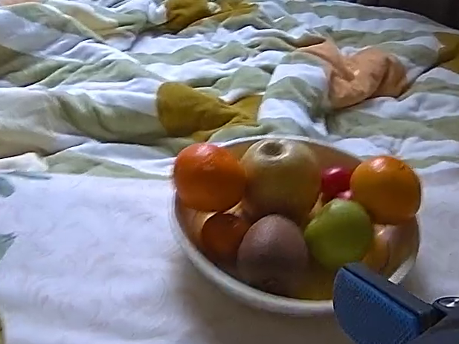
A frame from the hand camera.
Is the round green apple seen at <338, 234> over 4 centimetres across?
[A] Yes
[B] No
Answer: A
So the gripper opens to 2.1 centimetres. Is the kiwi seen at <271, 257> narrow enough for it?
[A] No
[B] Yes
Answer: A
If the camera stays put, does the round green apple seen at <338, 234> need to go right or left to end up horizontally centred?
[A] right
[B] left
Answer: B
